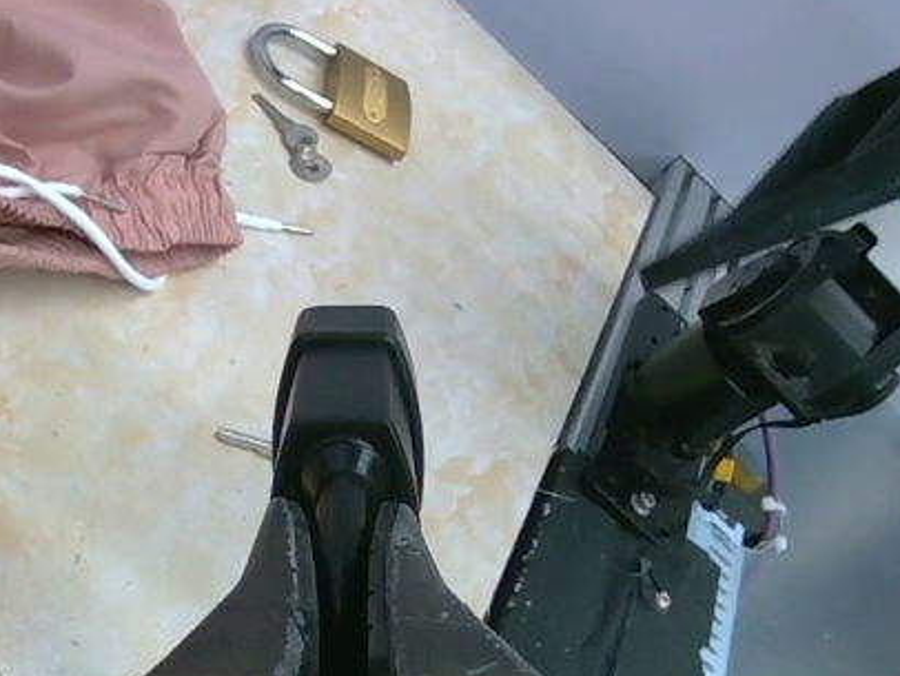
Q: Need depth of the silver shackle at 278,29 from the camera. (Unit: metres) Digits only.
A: 0.546
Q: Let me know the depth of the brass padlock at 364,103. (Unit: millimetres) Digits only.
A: 543
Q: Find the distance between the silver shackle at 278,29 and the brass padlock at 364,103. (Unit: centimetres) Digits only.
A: 6.5
